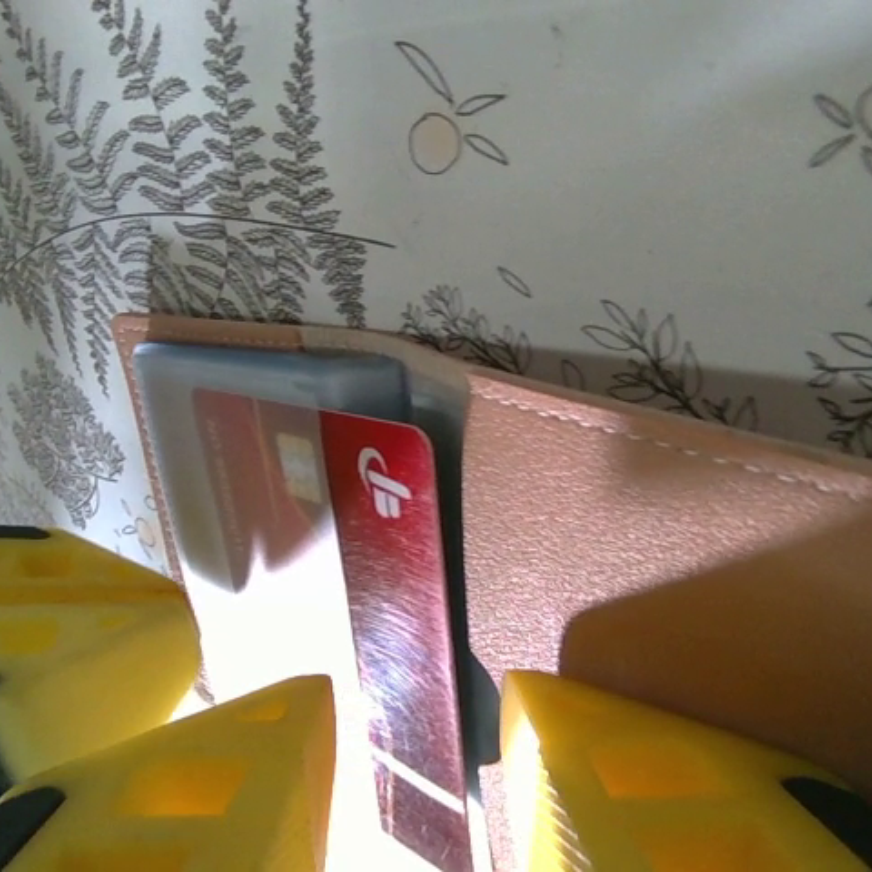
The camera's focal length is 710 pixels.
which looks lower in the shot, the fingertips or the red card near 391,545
the fingertips
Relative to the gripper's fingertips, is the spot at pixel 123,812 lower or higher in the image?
lower
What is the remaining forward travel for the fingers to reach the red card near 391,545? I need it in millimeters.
~17 mm
